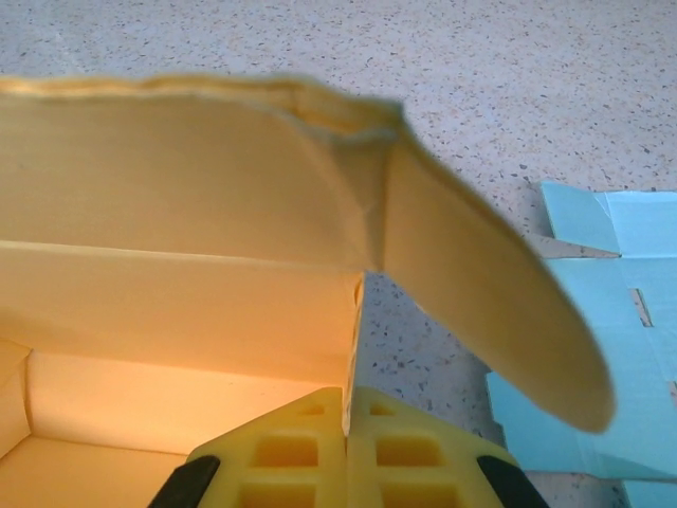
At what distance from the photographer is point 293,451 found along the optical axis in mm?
72

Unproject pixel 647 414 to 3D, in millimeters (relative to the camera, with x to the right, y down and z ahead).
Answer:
(128, 65, 171)

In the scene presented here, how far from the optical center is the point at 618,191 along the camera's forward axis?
0.763 feet

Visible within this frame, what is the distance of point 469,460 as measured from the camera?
0.062m

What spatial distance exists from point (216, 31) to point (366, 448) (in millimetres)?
354

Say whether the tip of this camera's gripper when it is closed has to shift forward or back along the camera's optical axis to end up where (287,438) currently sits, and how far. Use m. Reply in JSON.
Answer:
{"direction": "back", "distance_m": 0.022}

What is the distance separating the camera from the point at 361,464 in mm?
61

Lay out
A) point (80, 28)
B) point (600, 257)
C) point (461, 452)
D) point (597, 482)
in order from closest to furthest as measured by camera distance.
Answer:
point (461, 452)
point (597, 482)
point (600, 257)
point (80, 28)

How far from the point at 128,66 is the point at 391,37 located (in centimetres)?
20.1

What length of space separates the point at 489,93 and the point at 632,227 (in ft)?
0.414

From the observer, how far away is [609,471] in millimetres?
161

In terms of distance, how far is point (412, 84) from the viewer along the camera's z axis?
0.942ft

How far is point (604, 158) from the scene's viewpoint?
0.808ft

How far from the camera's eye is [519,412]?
0.170 m

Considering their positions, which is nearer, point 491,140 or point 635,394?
point 635,394

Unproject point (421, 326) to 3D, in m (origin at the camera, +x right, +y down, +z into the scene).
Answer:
(0.038, 0.032, 0.196)

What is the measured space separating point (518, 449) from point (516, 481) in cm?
12.4

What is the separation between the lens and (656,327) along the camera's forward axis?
190 millimetres

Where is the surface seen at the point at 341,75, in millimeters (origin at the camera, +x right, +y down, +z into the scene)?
(1, -130, 294)

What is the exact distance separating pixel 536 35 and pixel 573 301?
22.7cm

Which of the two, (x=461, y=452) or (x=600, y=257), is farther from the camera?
(x=600, y=257)

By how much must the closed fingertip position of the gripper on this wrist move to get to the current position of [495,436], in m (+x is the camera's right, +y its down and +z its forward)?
(0.063, 0.039, 0.077)

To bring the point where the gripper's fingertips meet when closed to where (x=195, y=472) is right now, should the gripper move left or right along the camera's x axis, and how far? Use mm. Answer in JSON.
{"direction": "left", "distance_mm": 22}

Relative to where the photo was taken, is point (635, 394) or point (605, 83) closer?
point (635, 394)

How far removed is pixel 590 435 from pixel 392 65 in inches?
10.16

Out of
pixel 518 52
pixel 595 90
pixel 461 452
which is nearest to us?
pixel 461 452

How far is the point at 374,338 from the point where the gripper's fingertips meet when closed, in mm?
102
